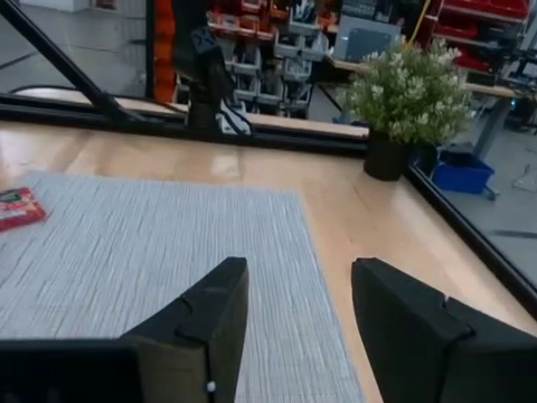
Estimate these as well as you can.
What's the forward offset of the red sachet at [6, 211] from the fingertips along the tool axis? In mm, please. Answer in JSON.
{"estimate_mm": 246}
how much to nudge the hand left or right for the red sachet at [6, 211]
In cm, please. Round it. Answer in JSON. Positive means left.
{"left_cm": 28}
